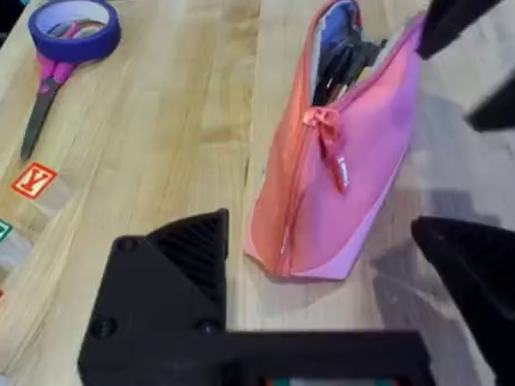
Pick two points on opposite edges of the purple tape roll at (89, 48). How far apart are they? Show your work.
True size ≈ 9.2 cm
Opposite edges: (32, 37), (118, 22)
Apparent size = √((118 - 32)² + (37 - 22)²) = 87 px
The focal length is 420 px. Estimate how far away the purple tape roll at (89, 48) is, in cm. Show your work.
Depth = focal length × true size / apparent size = 420 × 9.2 / 87 = 44.4 cm
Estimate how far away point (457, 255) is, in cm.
17.3
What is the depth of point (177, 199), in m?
0.350
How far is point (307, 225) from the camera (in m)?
0.257
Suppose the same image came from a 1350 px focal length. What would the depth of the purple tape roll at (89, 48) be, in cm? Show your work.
Depth = focal length × true size / apparent size = 1350 × 9.2 / 87 = 142.8 cm
